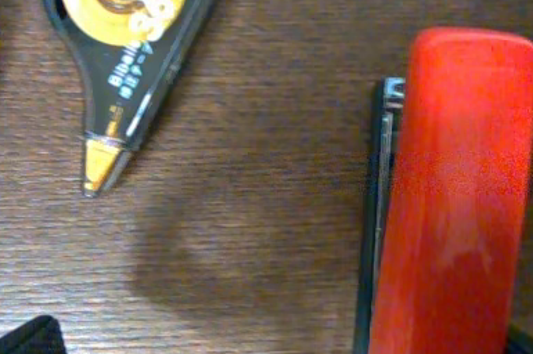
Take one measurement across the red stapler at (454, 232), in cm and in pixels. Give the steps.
Real size ≈ 2.2 cm
Opposite edges: (385, 222), (519, 243)
Size in pixels = √((519 - 385)² + (243 - 222)²) = 136 px
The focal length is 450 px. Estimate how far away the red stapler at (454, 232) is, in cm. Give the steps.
Distance from the camera = focal length × real size / size in pixels = 450 × 2.2 / 136 = 7.3 cm
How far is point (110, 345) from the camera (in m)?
0.12
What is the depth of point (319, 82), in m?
0.12
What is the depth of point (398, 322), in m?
0.07
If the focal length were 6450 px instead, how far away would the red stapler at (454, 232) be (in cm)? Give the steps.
Distance from the camera = focal length × real size / size in pixels = 6450 × 2.2 / 136 = 104.3 cm
